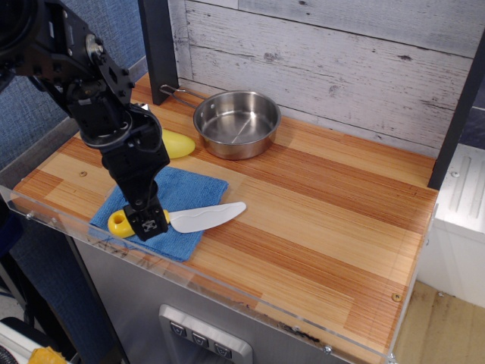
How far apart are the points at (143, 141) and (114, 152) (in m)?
0.023
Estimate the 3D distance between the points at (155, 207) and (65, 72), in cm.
13.1
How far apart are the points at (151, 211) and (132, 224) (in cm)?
1.9
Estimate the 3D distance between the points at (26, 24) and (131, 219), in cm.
18.3
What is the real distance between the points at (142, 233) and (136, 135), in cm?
9.0
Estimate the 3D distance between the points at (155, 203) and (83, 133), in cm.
7.7
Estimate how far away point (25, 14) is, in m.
0.217
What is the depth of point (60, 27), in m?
0.264
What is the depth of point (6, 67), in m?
0.262
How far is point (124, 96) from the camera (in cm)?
33.6
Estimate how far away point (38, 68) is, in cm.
27.0
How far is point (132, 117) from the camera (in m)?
0.354
